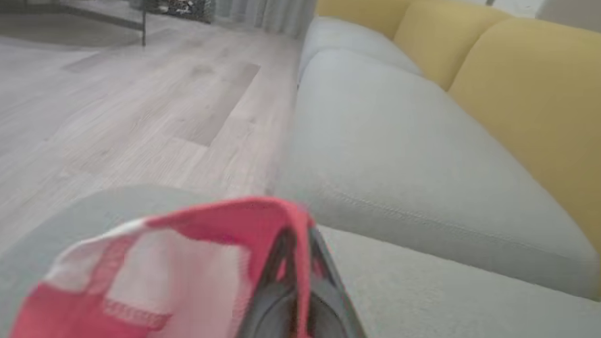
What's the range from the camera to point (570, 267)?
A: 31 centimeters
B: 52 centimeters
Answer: B
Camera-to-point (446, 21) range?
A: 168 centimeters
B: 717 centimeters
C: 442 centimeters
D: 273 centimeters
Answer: A
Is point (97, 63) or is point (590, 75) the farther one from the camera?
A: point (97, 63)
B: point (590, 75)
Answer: A
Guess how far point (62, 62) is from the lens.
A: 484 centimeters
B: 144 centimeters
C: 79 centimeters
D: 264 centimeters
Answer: B
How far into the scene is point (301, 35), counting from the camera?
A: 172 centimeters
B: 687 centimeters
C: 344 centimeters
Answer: C
